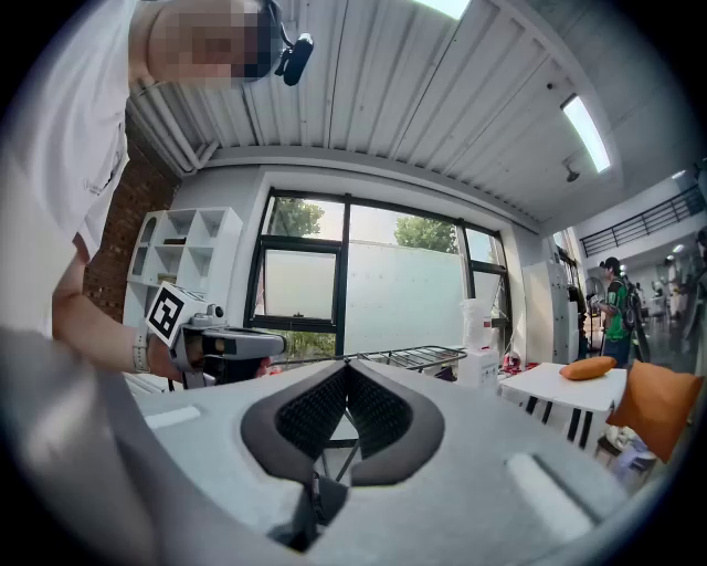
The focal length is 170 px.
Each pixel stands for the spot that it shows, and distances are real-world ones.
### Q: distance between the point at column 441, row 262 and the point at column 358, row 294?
About 1.14 meters

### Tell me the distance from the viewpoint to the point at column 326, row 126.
About 1.30 meters

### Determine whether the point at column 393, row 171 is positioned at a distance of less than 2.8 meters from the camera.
Yes

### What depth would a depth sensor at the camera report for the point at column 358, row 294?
About 1.75 meters

